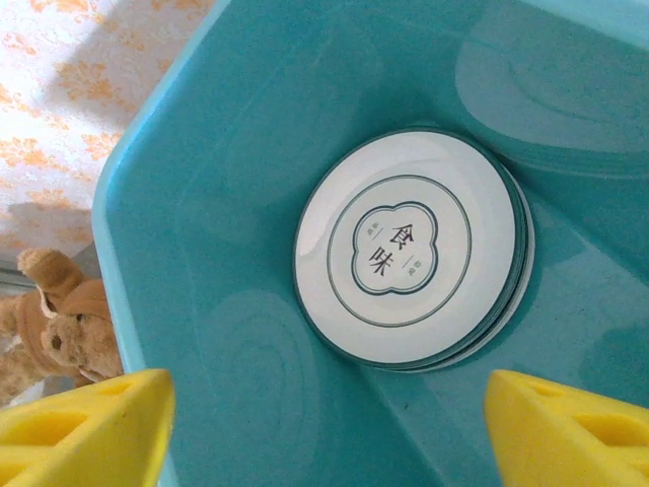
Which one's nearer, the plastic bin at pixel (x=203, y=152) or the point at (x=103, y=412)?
The point at (x=103, y=412)
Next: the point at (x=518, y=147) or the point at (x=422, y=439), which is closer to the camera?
The point at (x=518, y=147)
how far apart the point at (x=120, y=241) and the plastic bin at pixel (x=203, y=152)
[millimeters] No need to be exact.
84 mm
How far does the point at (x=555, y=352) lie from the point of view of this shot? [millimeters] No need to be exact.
245 mm
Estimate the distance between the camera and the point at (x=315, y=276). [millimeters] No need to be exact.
328 mm
